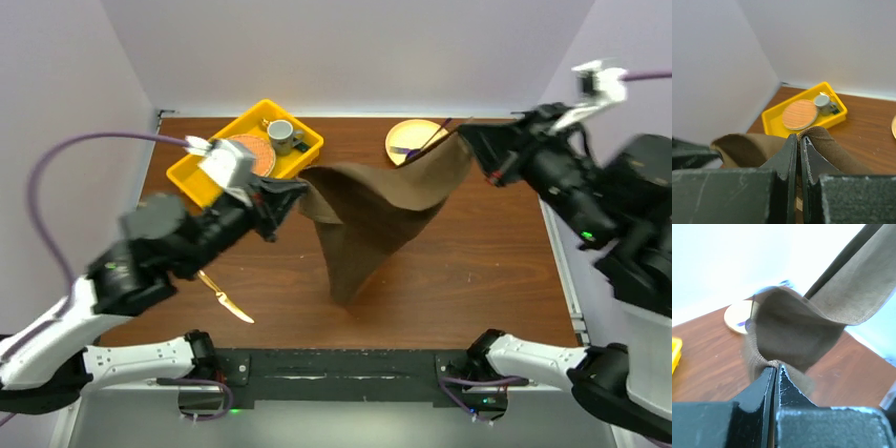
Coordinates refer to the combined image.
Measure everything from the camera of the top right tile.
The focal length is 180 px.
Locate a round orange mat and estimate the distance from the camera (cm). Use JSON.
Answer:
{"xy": [799, 114], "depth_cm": 88.2}

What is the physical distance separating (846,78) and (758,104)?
0.523 meters

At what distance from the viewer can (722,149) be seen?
33.9 cm

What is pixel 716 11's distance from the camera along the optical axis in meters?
0.821

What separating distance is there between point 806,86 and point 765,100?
0.869ft

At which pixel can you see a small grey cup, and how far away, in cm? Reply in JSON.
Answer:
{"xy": [822, 101], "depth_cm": 80.7}

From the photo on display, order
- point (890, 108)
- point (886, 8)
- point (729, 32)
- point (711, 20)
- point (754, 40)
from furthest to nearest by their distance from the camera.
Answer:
point (754, 40)
point (729, 32)
point (711, 20)
point (890, 108)
point (886, 8)

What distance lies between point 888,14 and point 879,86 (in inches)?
12.42

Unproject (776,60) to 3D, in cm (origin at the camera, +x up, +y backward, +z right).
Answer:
(29.6, -105.6, -4.5)

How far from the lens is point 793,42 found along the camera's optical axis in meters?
0.877

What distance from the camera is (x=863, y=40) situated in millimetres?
664

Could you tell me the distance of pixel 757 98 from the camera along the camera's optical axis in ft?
3.587

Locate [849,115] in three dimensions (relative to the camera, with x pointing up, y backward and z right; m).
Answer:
(-0.018, -0.800, 0.296)

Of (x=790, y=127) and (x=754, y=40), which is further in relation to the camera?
(x=754, y=40)

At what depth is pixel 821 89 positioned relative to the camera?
3.069ft

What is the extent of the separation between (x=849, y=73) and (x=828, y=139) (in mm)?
745

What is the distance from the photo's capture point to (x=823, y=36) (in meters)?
0.752

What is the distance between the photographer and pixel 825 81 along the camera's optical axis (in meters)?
0.913

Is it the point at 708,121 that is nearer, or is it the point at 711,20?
the point at 711,20
